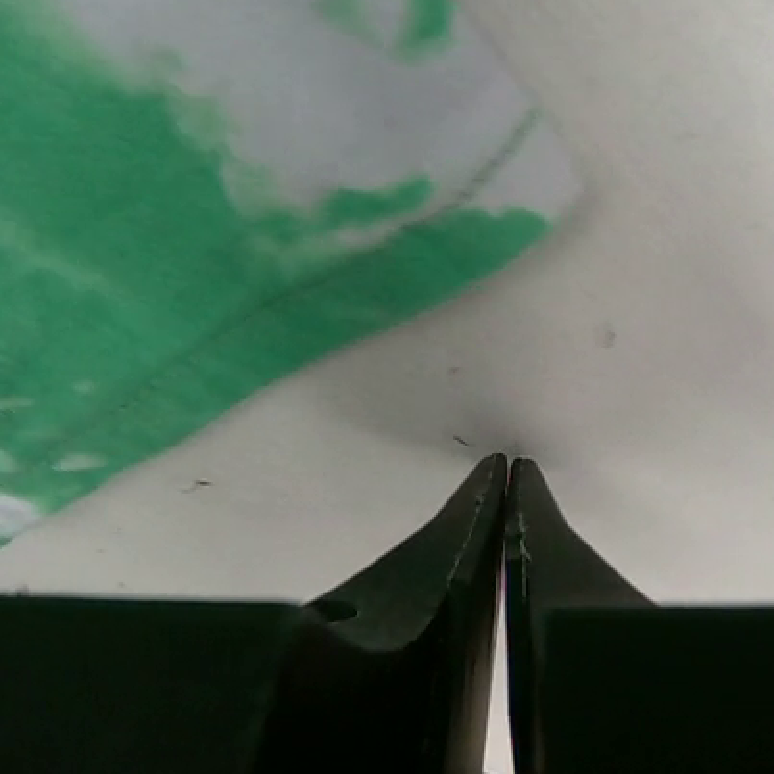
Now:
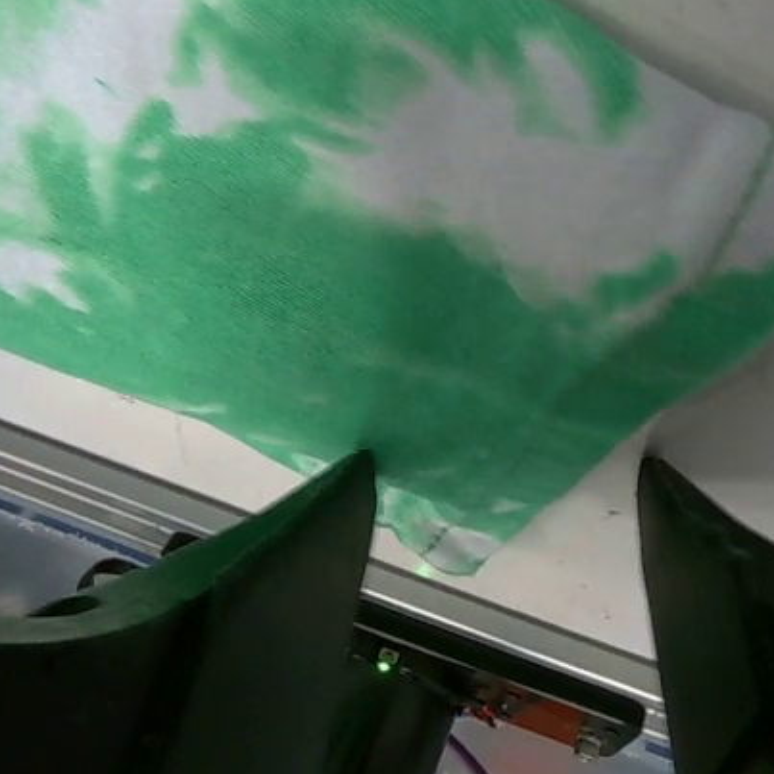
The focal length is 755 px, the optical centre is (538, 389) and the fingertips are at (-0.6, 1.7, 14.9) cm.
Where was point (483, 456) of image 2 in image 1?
[82, 388]
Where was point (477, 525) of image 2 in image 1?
[21, 487]
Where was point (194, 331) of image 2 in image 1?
out of view
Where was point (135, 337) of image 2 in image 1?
out of view
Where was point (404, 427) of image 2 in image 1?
out of view
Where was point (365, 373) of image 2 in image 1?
out of view
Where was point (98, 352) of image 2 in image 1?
out of view
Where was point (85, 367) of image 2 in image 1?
out of view
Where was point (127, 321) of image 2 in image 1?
out of view
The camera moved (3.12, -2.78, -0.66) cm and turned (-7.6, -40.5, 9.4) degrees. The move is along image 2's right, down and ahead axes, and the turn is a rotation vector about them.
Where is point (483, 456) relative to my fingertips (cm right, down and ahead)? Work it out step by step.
Same point in image 1: (82, 388)
Lens distortion: small
Corrected for the turn = (82, 388) rotated by (7.6, 40.5, -9.4) degrees = (658, 314)
Parallax in x = 658 − 483 = 175 px
Pixels from centre = 658 − 538 = 120 px
Depth = (focal length × move right − pixels from centre × move ahead) ÷ parallax = (755 × 3.12 − 120 × (-0.66)) ÷ 175 = (2355.6 − (-79.2)) ÷ 175 = 2434.8 ÷ 175 = 13.9 cm
Right of the camera = (x − centre x) × depth ÷ focal length = (483 − 538) × 13.9 ÷ 755 = -1.0 cm
Down from the camera = (y − centre y) × depth ÷ focal length = (456 − 389) × 13.9 ÷ 755 = 1.2 cm
From the fingertips = (right, down, depth) − fingertips = (-1.0, 1.2, 13.9) − (-0.6, 1.7, 14.9) = (-0.4, -0.5, -1.0) cm
Would the fingertips close on that exact spot? maybe
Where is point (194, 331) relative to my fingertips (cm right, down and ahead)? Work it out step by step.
Same point in image 1: out of view, so can't triangulate
Depth by eye ≈ 13.1 cm
Right of the camera = (x − centre x) × depth ÷ focal length = (194 − 538) × 13.1 ÷ 755 = -6.0 cm
Down from the camera = (y − centre y) × depth ÷ focal length = (331 − 389) × 13.1 ÷ 755 = -1.0 cm
From the fingertips = (right, down, depth) − fingertips = (-6.0, -1.0, 13.1) − (-0.6, 1.7, 14.9) = (-5.4, -2.7, -1.8) cm
Would the fingertips close on that exact spot? no
